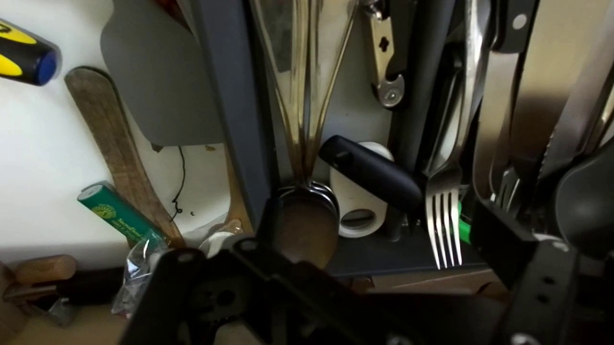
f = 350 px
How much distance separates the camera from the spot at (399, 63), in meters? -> 0.202 m.
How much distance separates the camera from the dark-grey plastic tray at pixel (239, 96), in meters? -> 0.190 m.
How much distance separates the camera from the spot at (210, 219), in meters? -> 0.310 m.
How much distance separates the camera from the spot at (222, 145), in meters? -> 0.256 m.
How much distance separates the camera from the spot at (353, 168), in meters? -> 0.234 m.
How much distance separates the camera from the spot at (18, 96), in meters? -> 0.222 m.
